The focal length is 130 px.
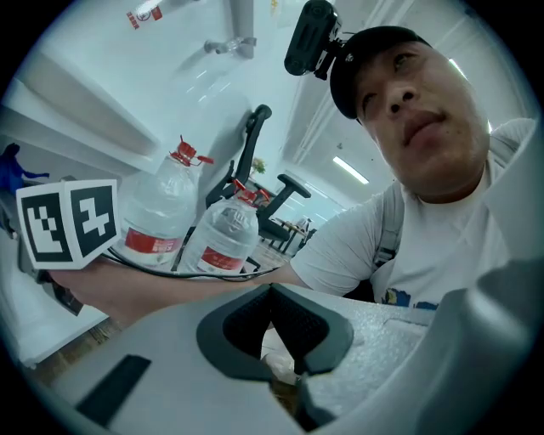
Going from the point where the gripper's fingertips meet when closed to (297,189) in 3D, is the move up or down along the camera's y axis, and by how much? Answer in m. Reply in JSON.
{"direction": "up", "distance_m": 0.213}

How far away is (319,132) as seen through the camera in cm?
247.8

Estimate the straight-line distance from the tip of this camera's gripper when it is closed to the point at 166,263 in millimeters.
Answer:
422

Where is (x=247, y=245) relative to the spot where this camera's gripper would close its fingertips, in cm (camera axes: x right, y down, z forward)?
(-11.0, 6.8, 40.6)

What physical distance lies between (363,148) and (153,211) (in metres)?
4.163

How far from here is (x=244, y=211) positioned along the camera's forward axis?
1.598ft

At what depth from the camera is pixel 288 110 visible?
66.81 inches

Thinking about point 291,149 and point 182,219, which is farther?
point 291,149

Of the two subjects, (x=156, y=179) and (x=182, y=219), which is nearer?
(x=156, y=179)

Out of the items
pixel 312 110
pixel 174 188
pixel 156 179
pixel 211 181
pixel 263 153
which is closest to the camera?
pixel 156 179

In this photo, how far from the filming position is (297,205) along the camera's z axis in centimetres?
410.4

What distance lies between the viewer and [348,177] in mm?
3805

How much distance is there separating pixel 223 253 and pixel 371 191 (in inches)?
193.44

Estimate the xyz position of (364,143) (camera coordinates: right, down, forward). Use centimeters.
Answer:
(239.9, -193.2, 267.5)

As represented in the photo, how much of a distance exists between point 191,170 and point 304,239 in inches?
148.06

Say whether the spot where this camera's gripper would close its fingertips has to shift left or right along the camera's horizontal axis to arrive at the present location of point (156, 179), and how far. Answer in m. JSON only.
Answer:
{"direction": "left", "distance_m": 0.287}

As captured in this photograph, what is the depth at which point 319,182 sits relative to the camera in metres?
4.236

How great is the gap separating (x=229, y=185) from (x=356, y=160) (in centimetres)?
394.0

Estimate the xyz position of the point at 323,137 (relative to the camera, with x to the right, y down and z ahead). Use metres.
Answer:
(1.415, -2.222, 3.114)

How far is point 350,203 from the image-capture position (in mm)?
4305

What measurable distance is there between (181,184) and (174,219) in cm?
9.9

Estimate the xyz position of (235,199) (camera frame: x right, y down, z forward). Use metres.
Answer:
(-0.153, -0.073, 0.521)

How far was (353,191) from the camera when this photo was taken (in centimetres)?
411.2

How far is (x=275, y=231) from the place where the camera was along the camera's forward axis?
2.547 feet

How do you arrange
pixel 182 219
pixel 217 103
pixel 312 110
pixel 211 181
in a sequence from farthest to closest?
pixel 312 110 → pixel 211 181 → pixel 217 103 → pixel 182 219

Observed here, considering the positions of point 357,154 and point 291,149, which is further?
point 291,149

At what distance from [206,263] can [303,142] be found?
3.502 metres
